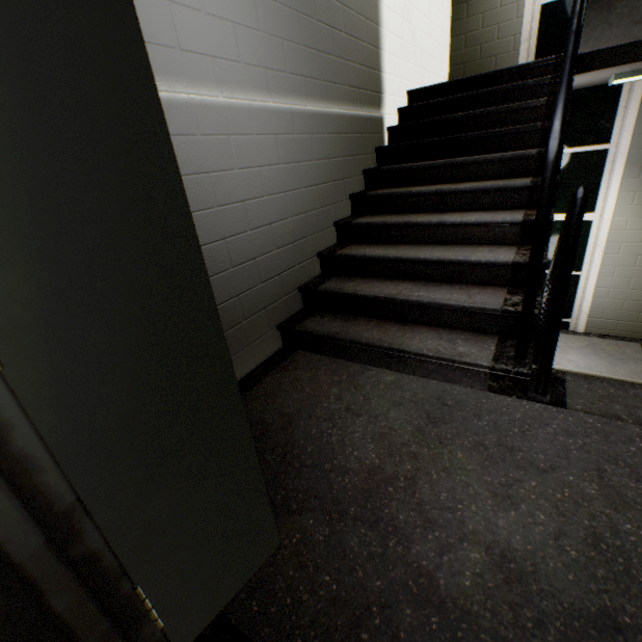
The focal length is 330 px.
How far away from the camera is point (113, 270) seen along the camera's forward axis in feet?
1.92

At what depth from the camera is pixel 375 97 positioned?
3.08 m

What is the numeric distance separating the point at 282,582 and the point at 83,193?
3.79ft

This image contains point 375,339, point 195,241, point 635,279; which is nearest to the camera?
point 195,241

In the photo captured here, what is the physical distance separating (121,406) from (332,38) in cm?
286

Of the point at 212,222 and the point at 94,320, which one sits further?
the point at 212,222

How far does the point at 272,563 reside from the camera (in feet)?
3.53

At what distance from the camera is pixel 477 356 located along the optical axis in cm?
169

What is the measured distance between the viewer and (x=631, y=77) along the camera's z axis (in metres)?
3.31

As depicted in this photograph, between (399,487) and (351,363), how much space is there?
2.98 ft

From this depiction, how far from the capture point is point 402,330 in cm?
202

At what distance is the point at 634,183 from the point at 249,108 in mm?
5107

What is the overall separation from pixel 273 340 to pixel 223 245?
0.75m

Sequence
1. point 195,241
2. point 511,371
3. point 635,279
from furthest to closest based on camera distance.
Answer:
point 635,279 → point 511,371 → point 195,241

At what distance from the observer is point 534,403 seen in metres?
1.59

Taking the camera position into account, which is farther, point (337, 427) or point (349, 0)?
point (349, 0)

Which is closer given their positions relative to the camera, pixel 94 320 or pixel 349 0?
pixel 94 320

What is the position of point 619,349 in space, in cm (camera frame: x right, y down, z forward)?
(428, 41, 479)

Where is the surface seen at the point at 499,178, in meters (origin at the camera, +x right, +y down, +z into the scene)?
(1.36, -1.09, 2.55)

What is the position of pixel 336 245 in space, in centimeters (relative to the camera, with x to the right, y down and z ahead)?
(12, -62, 275)

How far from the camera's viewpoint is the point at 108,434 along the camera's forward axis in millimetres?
635

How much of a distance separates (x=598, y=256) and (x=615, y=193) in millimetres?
842

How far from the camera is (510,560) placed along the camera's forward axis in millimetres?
1007
